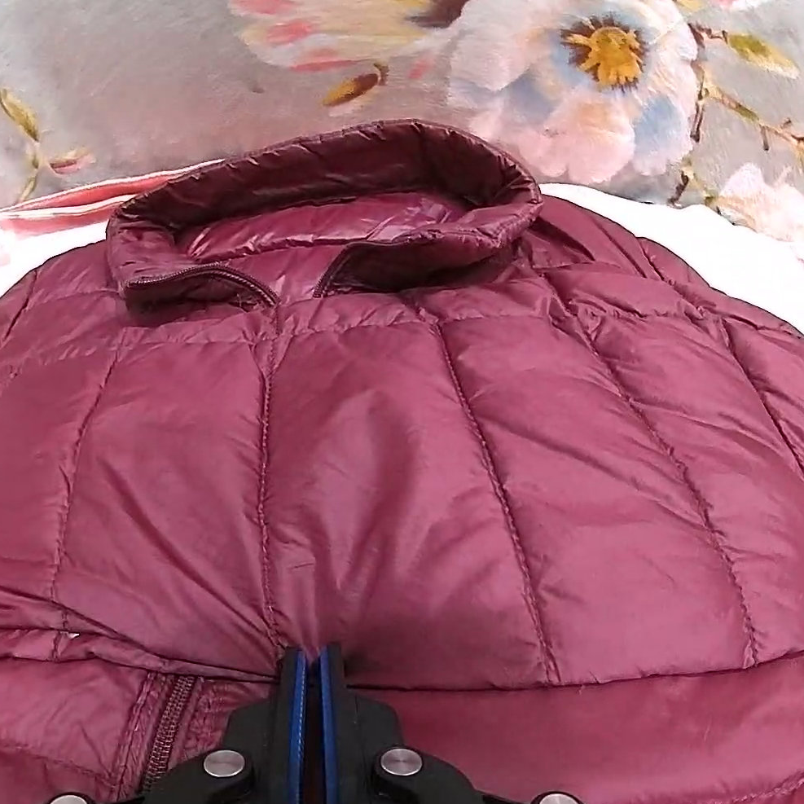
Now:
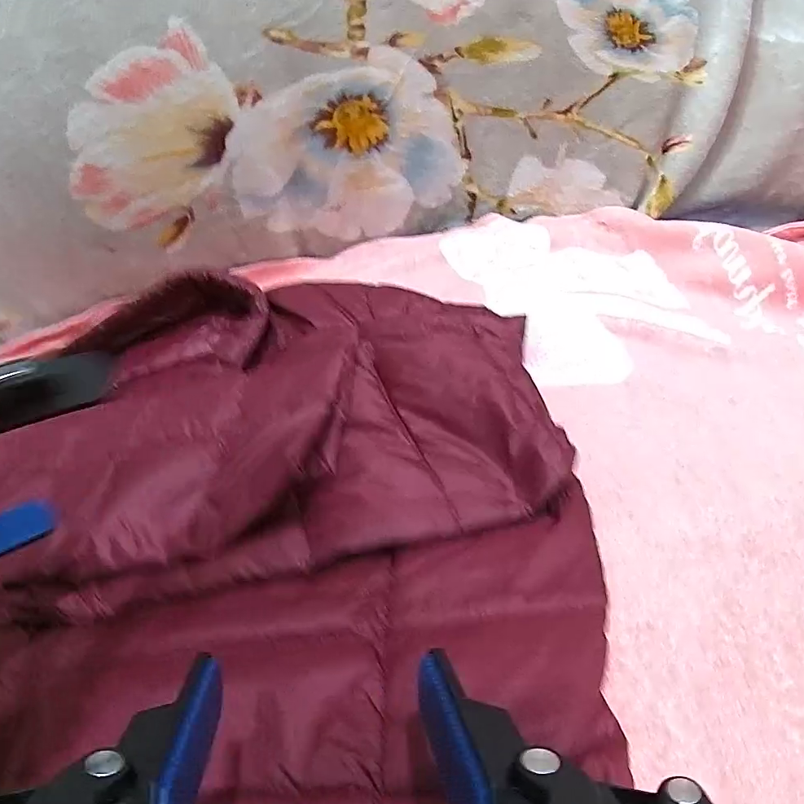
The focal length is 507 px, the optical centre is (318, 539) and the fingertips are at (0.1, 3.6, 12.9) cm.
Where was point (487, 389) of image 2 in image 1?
out of view
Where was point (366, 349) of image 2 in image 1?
[714, 322]
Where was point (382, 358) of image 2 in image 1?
[742, 344]
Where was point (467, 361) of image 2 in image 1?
out of view
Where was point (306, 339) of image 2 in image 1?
[598, 274]
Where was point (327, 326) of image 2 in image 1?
[616, 266]
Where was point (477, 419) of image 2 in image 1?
out of view
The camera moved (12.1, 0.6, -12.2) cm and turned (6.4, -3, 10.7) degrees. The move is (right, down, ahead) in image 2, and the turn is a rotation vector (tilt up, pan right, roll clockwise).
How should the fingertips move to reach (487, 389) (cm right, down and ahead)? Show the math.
Same point in image 1: out of view, so can't triangulate
Depth ~ 21.2 cm
Right of the camera ~ 7.6 cm
Down from the camera ~ -6.7 cm
Offset = (right, down, depth) - fingertips = (7.6, -6.7, 21.2) - (0.1, 3.6, 12.9) = (7.5, -10.3, 8.3) cm
Between the fingers? no
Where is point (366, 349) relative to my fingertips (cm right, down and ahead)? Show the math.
Same point in image 1: (714, 322)
Lens distortion: too large to triangulate
Depth ~ 27.5 cm
Right of the camera ~ 2.7 cm
Down from the camera ~ -10.9 cm
Offset = (right, down, depth) - fingertips = (2.7, -10.9, 27.5) - (0.1, 3.6, 12.9) = (2.6, -14.5, 14.6) cm
Between the fingers? no
